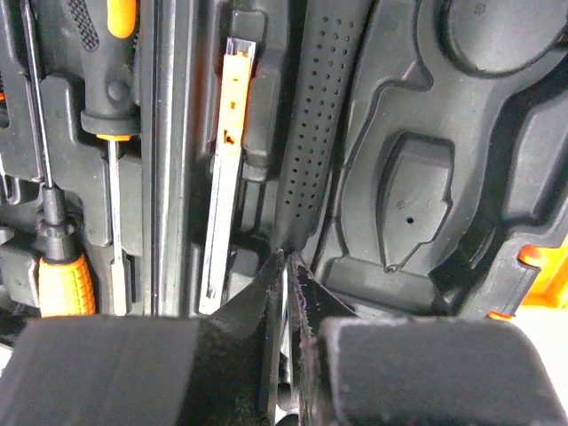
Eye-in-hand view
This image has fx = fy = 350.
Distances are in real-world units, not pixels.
Length of the straight line joining the spot at (138, 237) and the spot at (513, 247)? Roughly is fine.
161 mm

Need the farther of the spot at (137, 169) and the spot at (145, 46) from the camera.
The spot at (137, 169)

Which has the larger distance to the camera, the spot at (513, 247) or the spot at (375, 292)?
The spot at (375, 292)

From where this photo was taken, how far away is the spot at (224, 202)? Roughly is fine.
150 mm

how far away is the spot at (224, 202) from the spot at (102, 55)
Roughly is fine.
73 mm

What's the depth to the spot at (102, 55)? Roughly is fine.
130 mm

distance camera the spot at (138, 237)
Roughly is fine.
169 mm

